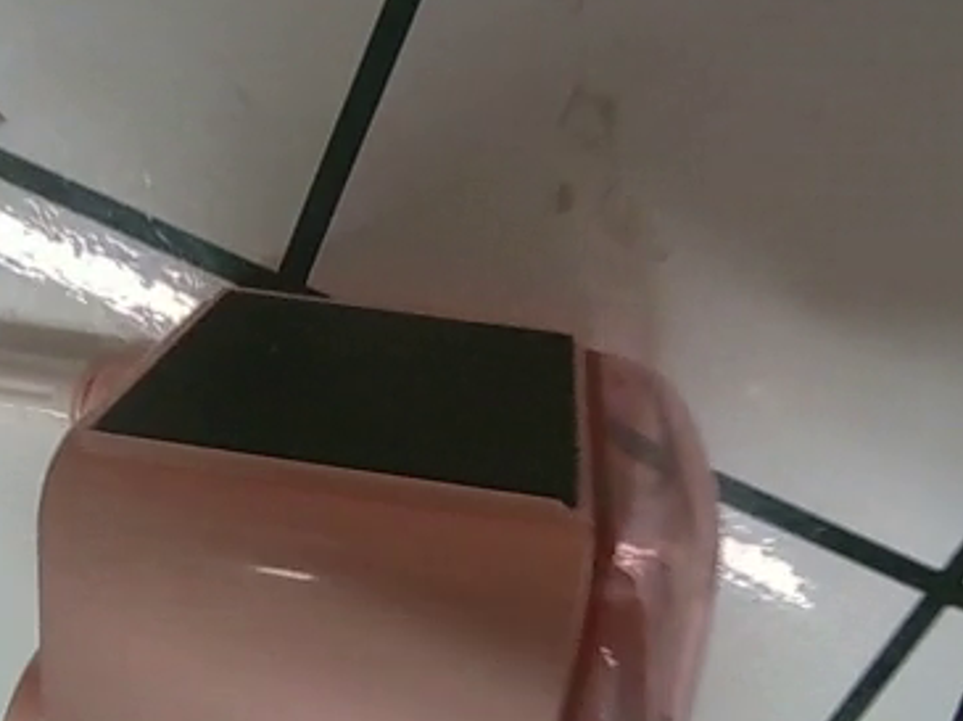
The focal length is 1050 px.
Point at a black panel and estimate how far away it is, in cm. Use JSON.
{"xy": [349, 392], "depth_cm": 10.9}
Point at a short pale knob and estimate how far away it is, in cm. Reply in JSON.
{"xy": [6, 378], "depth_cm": 14.6}
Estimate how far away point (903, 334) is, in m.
0.132
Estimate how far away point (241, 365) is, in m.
0.113
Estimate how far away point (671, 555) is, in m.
0.094
